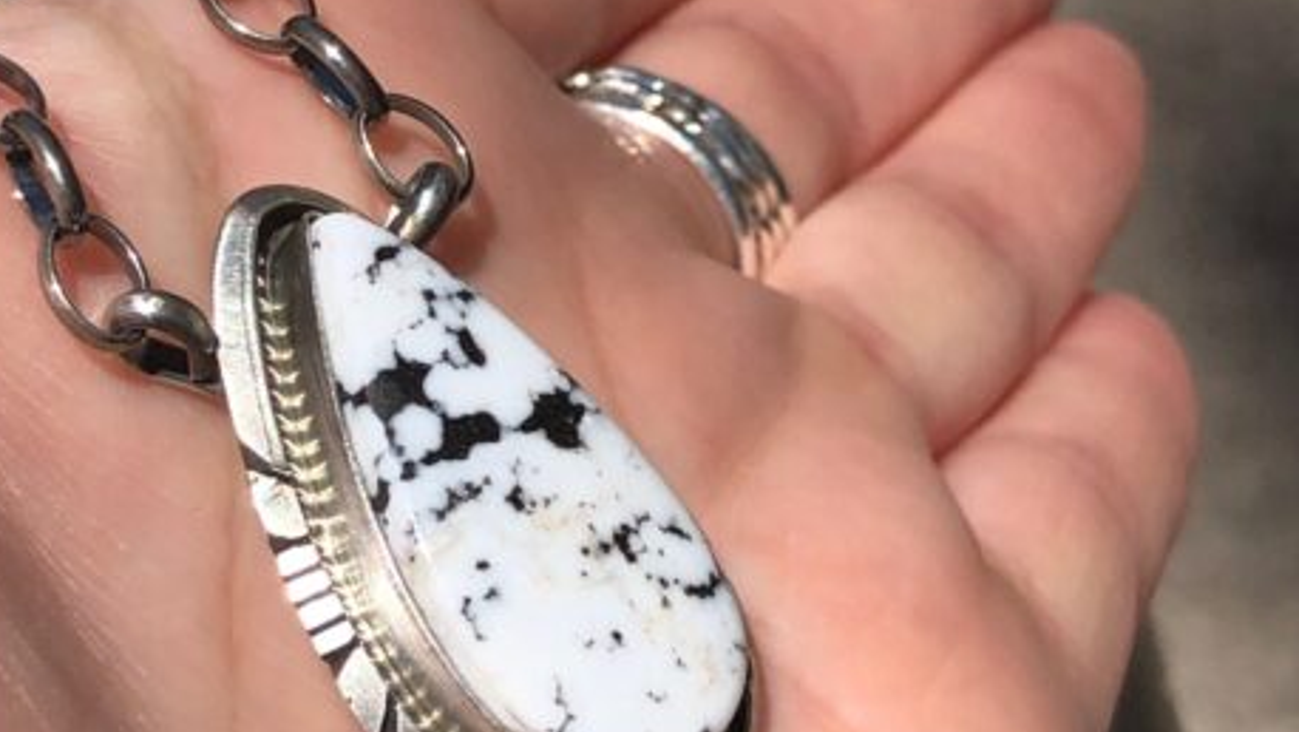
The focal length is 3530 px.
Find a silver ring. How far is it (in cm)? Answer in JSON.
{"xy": [701, 151], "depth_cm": 27.0}
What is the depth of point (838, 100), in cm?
28.7
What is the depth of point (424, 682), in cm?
21.3
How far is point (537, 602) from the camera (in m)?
0.22
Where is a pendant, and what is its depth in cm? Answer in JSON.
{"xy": [477, 551], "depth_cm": 21.7}
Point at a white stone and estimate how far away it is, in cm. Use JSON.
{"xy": [526, 520], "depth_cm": 21.9}
